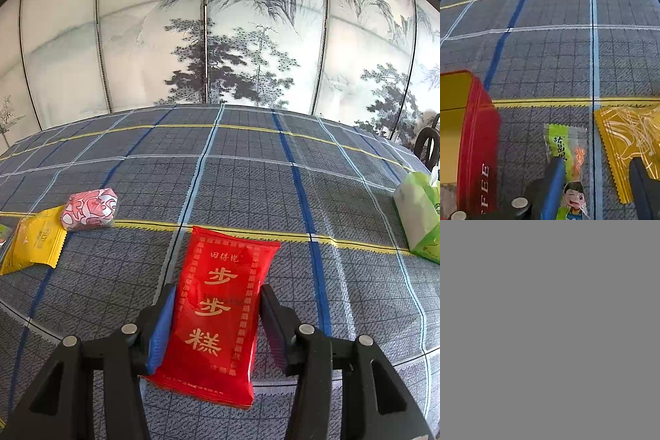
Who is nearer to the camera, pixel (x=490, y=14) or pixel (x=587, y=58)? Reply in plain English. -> It looks like pixel (x=587, y=58) is nearer.
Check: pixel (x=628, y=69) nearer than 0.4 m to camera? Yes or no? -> yes
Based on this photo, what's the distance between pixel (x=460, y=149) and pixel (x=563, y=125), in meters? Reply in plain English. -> That's roughly 0.084 m.
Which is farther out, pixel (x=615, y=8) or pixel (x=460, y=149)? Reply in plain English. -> Pixel (x=615, y=8), it's more distant.
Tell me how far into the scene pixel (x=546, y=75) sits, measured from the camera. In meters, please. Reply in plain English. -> Estimated at 0.196 m.
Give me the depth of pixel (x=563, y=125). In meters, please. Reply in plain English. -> 0.166 m.
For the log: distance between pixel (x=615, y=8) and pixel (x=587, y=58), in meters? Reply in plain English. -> About 0.110 m.
